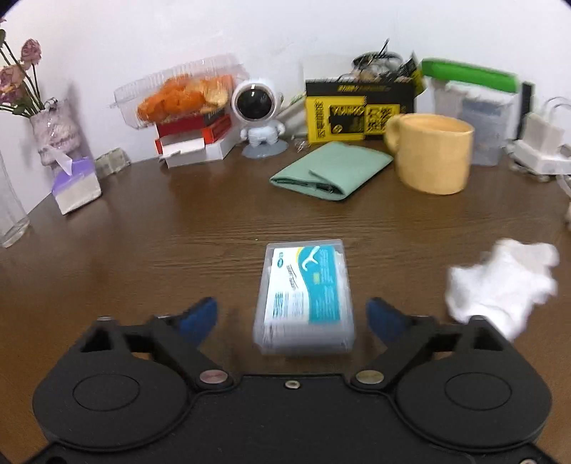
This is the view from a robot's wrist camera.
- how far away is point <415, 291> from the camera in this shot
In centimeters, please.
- Looks like 18.7 cm.
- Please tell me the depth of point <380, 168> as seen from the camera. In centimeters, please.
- 33.4 cm, roughly.
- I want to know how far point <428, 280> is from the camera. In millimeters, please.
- It's 193 mm away.
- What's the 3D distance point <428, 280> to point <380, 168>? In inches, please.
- Somewhere around 7.4 in.
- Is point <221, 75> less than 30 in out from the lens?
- yes
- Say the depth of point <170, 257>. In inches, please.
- Roughly 10.0 in.
